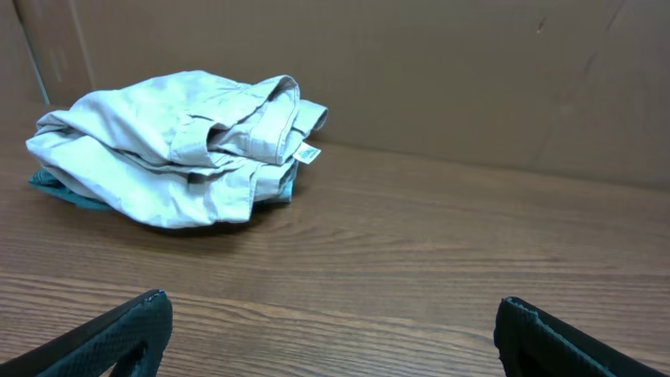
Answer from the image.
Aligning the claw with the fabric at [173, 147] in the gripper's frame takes 15.9 centimetres left and 3.6 centimetres down.
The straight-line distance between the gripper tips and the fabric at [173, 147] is 29.2 centimetres.
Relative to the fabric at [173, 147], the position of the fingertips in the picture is lower.
